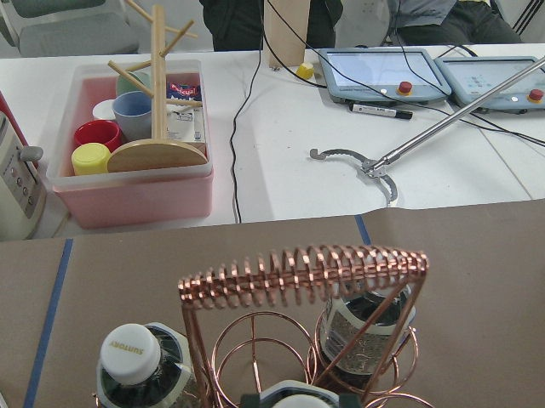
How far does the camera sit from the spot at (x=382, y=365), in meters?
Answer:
0.238
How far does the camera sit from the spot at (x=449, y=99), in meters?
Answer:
0.973
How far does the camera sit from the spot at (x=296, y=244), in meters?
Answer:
0.540
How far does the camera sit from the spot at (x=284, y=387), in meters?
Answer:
0.183
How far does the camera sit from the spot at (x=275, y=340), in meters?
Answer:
0.443
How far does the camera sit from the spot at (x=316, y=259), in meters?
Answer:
0.136
